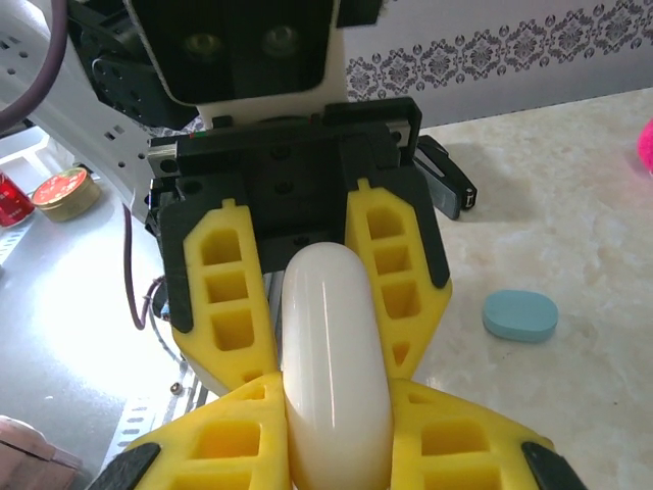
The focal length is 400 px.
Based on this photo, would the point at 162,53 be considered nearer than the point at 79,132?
Yes

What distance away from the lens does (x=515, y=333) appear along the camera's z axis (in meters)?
0.34

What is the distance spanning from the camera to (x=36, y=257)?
0.62 meters

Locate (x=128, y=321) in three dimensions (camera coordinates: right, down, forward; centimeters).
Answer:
(-23.9, 8.6, 47.9)

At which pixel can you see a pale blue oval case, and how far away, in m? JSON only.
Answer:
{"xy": [521, 314], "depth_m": 0.340}

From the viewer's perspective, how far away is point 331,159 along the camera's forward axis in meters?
0.13

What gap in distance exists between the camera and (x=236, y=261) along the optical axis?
0.364 ft

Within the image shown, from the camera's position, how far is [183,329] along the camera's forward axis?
4.08 inches

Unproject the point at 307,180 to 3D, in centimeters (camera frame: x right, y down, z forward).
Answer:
(-0.7, -2.4, 13.8)

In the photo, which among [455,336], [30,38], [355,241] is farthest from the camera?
[455,336]

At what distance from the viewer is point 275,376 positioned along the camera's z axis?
3.44 inches

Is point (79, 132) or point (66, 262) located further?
point (66, 262)

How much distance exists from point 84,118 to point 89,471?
1.014 ft

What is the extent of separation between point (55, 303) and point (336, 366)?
58.9 cm

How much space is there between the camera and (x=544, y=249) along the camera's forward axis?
1.342 feet

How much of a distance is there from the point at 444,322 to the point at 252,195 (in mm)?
293

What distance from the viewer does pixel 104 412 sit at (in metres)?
0.40

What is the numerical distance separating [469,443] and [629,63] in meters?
0.73
